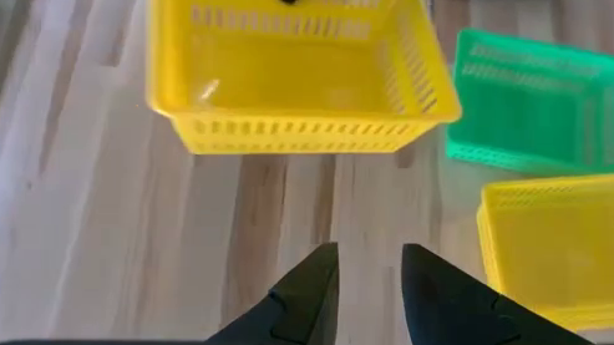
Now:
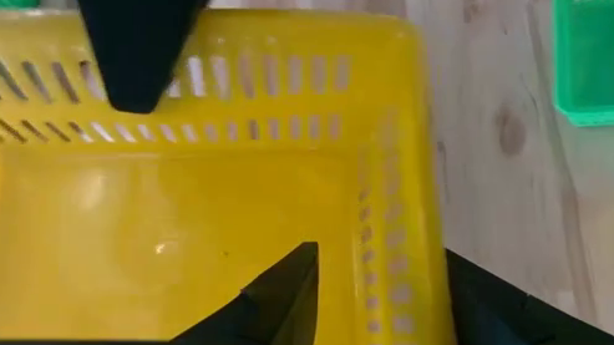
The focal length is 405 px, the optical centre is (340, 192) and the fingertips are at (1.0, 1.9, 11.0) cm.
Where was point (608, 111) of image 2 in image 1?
[476, 147]
